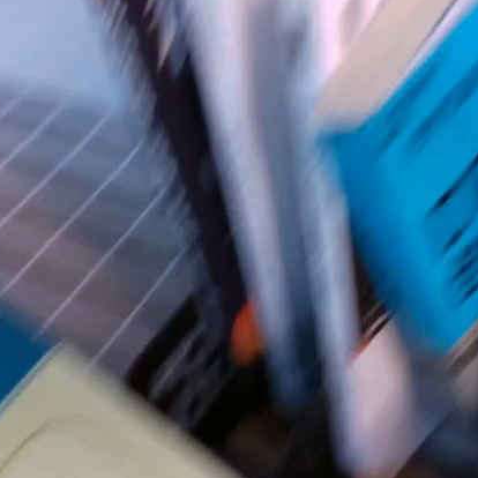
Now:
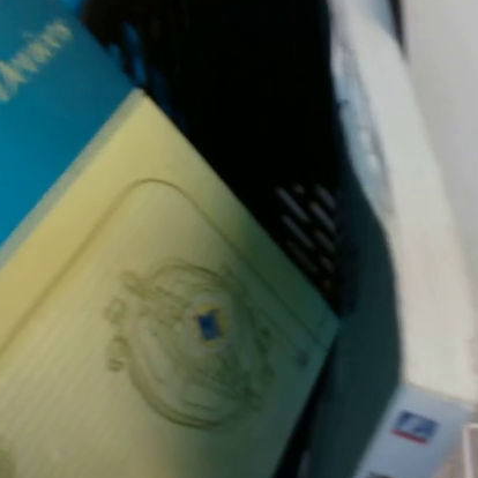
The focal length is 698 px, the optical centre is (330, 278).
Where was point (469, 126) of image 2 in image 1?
out of view
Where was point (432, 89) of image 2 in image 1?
out of view
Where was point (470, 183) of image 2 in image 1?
out of view
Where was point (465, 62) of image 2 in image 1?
out of view
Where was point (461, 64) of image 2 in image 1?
out of view
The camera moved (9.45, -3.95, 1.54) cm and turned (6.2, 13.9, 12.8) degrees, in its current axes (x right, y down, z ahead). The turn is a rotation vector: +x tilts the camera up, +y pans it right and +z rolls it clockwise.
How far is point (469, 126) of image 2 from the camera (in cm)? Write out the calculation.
Match in image 1: out of view, so can't triangulate
Depth by eye ≈ 35.2 cm
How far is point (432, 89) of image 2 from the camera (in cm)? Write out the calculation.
Match in image 1: out of view, so can't triangulate
Depth by eye ≈ 34.1 cm
